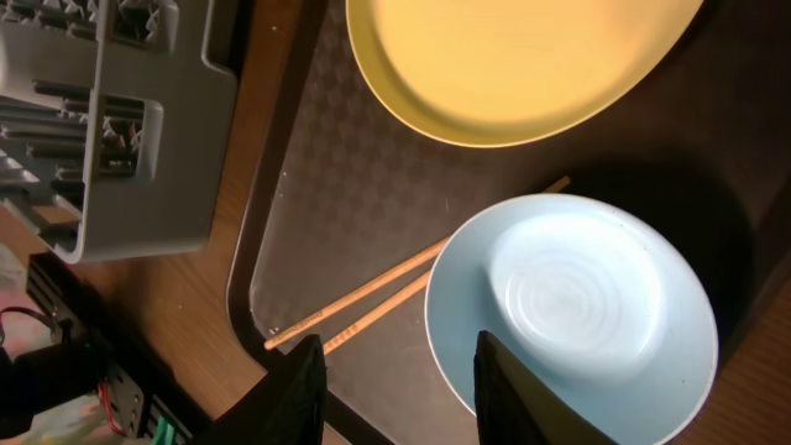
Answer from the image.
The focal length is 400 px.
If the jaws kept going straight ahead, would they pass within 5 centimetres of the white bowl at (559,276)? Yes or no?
No
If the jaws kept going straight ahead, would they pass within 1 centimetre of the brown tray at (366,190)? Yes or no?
No
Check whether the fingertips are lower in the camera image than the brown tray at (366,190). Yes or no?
Yes.
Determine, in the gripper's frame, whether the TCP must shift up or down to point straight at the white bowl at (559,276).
You'd move down.
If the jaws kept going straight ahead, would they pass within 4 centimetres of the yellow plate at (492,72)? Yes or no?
No
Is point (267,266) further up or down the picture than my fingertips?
Point (267,266) is further up in the picture.
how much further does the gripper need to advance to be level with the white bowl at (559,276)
Estimated 11.1 centimetres.
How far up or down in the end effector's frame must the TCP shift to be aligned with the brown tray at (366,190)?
The gripper should go 2.5 centimetres down.
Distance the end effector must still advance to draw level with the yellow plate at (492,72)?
About 16.7 centimetres along the axis.
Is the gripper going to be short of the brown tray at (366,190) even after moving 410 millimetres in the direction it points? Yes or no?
No
